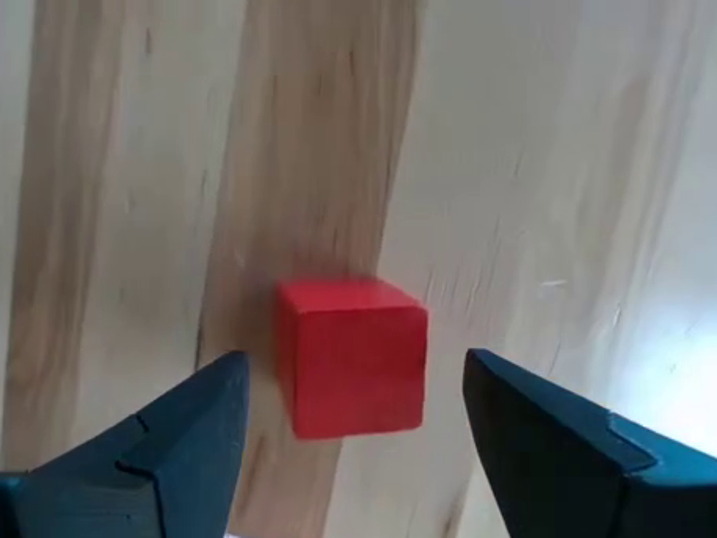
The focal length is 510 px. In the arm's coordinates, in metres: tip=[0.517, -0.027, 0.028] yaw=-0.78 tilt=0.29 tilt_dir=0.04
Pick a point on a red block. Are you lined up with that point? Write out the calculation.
Red block: pixel (352, 322)
Where the gripper would land: (364, 369)
Error right in the picture ≈ -0.002 m
Error up in the picture ≈ 0.011 m
Picture right, in the arm's axes = (cos(yaw), sin(yaw)) = (cos(-0.78), sin(-0.78)) = (0.711, -0.703)
Picture up, in the arm's axes = (-sin(yaw), cos(yaw)) = (0.703, 0.711)
Move = error right × picture right + error up × picture up = -0.002 × (0.711, -0.703) + 0.011 × (0.703, 0.711) = (0.006, 0.009) m
Target = tip + move = (0.517, -0.027) + (0.006, 0.009) = (0.523, -0.018) m
Distance to move = √(0.006² + 0.009²) = 0.011 m
Lined up (within 0.02 m)? 0.011 < 0.02, so yes
